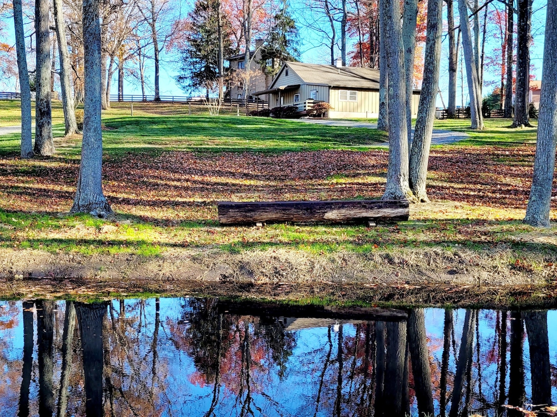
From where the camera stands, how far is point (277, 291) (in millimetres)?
9062

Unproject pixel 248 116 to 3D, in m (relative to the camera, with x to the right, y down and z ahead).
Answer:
(-2.00, -6.12, 34.97)

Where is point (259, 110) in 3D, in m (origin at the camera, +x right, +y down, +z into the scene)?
(-1.62, -8.27, 44.12)

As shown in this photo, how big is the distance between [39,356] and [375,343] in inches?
160

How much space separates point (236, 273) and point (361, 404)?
479 cm

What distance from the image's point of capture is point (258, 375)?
5832mm

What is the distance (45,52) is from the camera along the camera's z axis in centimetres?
1914

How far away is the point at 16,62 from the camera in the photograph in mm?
50562

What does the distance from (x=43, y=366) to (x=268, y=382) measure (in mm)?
2506

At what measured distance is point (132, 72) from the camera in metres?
42.4

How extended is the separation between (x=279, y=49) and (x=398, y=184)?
44672mm

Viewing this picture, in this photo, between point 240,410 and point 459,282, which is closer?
point 240,410

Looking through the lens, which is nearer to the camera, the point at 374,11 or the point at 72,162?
the point at 72,162

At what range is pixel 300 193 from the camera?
49.4ft

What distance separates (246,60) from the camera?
47.5m

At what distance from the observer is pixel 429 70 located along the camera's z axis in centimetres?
1264

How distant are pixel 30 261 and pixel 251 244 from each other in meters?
4.14

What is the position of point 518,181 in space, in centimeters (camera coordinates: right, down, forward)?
(776, -86, 1691)

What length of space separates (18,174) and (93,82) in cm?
689

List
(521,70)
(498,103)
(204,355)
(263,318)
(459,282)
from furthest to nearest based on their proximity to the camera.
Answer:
(498,103) > (521,70) > (459,282) > (263,318) > (204,355)

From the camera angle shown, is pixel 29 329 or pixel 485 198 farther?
pixel 485 198

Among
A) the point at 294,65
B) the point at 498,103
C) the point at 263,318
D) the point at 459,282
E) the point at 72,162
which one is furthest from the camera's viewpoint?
the point at 498,103

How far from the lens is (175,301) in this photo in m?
8.51
